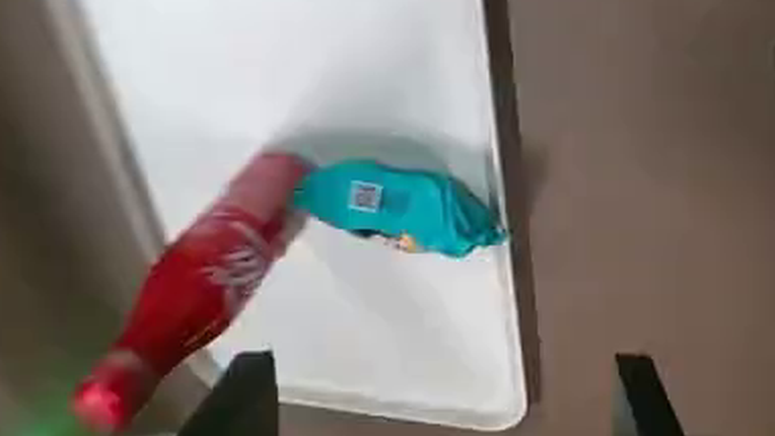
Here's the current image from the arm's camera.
With pixel columns counted from the left edge, is the cola's column minus the centre column negative or positive?
Options: positive | negative
negative
If a tool sweeps the cola leftward in the camera image, does the cola get closer to the chips at column 400, row 205?
Options: no | yes
no
Suppose the image is a map with north at the top. Is the cola north of the chips at column 400, row 205?
Options: yes | no
no
